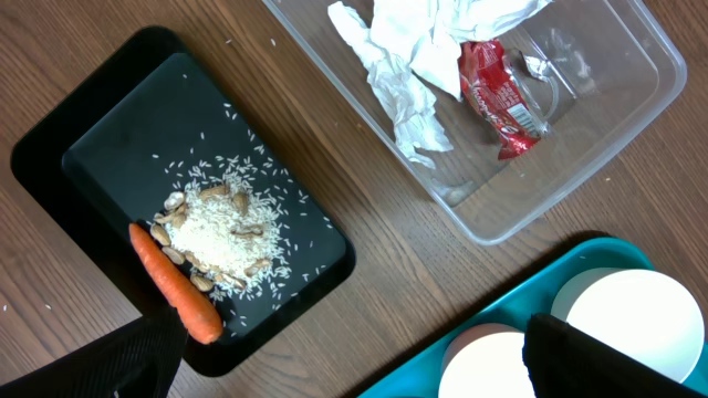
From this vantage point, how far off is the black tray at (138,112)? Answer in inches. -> 13.0 inches
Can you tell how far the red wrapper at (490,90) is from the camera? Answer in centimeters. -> 30.9 centimeters
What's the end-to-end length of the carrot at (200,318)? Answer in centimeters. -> 13.1 centimeters
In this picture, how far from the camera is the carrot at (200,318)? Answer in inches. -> 12.8 inches
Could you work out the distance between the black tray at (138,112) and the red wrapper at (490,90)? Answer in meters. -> 0.318 meters
